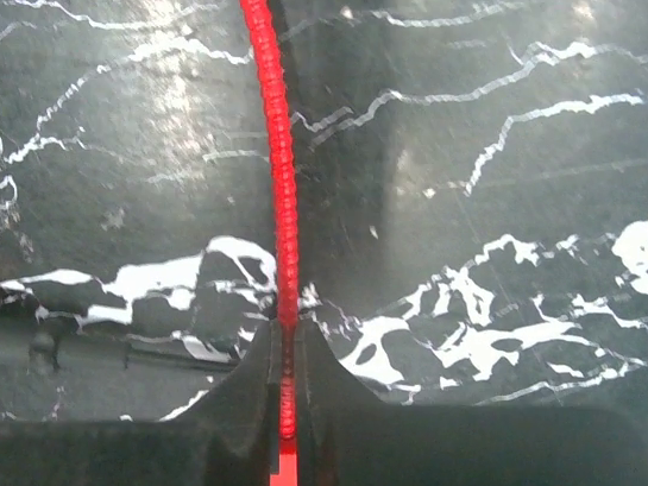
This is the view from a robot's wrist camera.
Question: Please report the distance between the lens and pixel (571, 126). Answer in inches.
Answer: Pixel (571, 126) sits about 5.0 in away.

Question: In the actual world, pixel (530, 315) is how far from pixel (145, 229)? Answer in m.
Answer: About 0.113 m.

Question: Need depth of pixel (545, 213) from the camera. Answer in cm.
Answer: Approximately 13.7 cm.

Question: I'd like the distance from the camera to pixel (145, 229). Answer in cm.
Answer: Around 13.9 cm.

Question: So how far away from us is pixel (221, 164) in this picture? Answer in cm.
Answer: Roughly 13.0 cm.

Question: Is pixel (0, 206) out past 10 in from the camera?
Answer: No.

